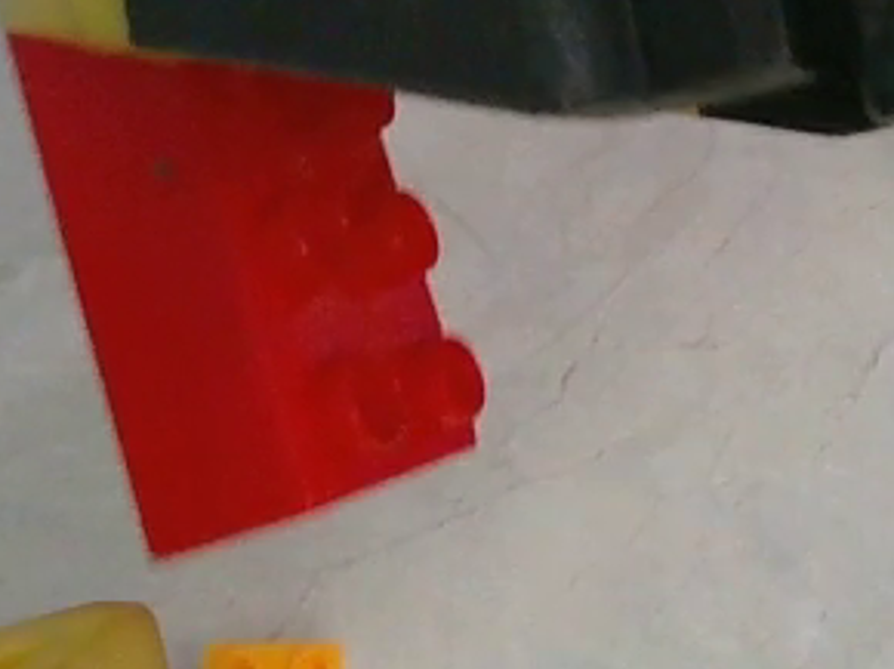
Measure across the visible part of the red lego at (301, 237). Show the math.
True size ≈ 3.2 cm
Endpoints: (82, 299), (421, 204)
Apparent size = √((421 - 82)² + (299 - 204)²) = 352 px
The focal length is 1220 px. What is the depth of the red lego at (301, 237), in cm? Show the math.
Depth = focal length × true size / apparent size = 1220 × 3.2 / 352 = 11.1 cm
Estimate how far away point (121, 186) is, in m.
0.105
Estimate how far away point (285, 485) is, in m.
0.104
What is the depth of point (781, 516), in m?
0.366
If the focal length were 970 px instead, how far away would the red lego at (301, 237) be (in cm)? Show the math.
Depth = focal length × true size / apparent size = 970 × 3.2 / 352 = 8.8 cm
